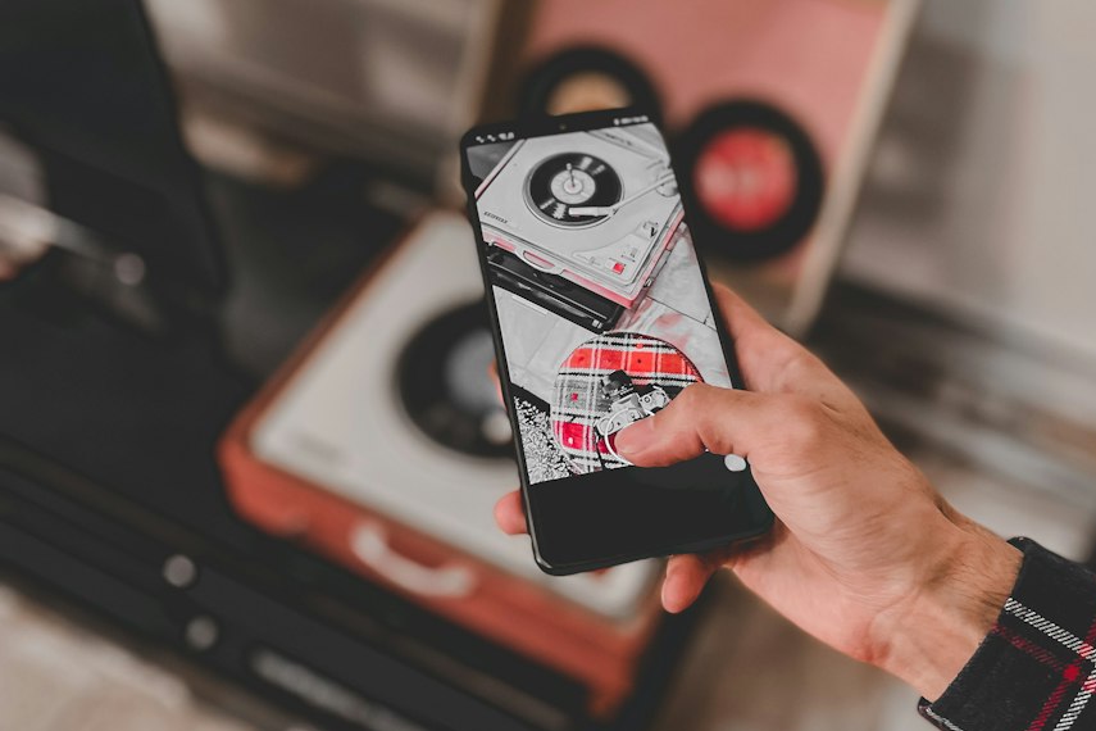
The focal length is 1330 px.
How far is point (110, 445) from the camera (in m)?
1.221
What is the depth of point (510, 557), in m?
1.099
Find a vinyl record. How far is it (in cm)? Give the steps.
Location: (749, 180)
Endpoints: (723, 103), (773, 255)
Size in the image = √((773 - 723)² + (255 - 103)²) = 160 px
Actual size ≈ 15.2 cm
Depth = focal length · actual size / size in the image = 1330 · 15.2 / 160 = 126.3 cm
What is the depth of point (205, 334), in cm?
129.5
